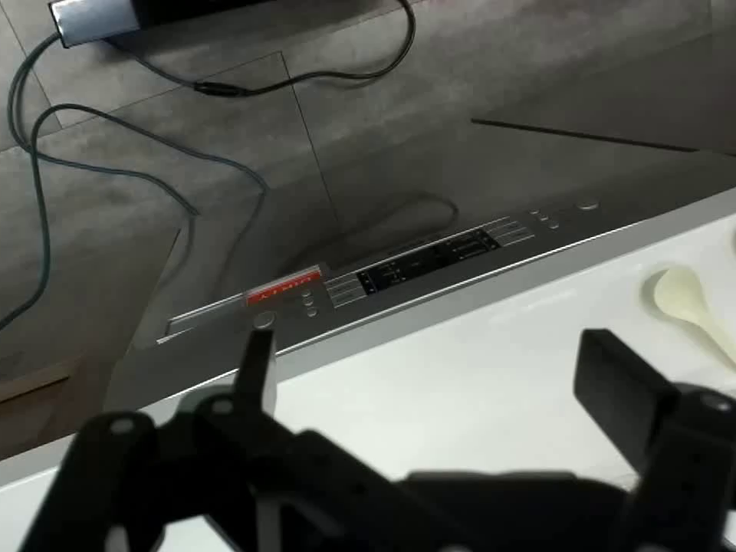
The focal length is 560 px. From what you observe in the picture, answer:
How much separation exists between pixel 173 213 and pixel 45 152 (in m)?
0.281

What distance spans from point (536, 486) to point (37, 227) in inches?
51.09

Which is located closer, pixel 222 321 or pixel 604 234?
pixel 604 234

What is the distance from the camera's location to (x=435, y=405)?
426mm

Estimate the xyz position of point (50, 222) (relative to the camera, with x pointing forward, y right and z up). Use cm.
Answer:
(115.7, -68.1, 11.4)

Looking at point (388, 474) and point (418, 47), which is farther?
point (418, 47)

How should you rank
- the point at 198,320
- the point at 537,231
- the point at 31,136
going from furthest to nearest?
the point at 31,136, the point at 198,320, the point at 537,231

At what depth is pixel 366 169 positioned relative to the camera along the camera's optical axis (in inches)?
44.69

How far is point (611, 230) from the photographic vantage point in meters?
0.452

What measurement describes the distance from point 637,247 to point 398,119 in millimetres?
880

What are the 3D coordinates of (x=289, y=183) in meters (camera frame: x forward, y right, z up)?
(1.228, -0.174, 0.203)

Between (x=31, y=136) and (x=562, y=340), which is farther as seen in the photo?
(x=31, y=136)

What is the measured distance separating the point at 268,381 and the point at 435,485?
5.1 centimetres

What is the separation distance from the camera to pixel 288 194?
1211 millimetres

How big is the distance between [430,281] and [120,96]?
36.48 inches

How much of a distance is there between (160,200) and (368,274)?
832mm

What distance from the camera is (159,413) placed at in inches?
15.65

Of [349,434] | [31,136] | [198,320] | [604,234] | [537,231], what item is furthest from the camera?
[31,136]

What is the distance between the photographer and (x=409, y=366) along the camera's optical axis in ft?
1.348

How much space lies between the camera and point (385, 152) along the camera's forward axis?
1.229 m

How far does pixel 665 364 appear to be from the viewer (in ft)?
1.495

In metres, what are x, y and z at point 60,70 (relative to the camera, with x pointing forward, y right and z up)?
(1.072, -0.609, 0.408)

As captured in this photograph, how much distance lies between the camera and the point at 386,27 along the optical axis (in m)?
1.167
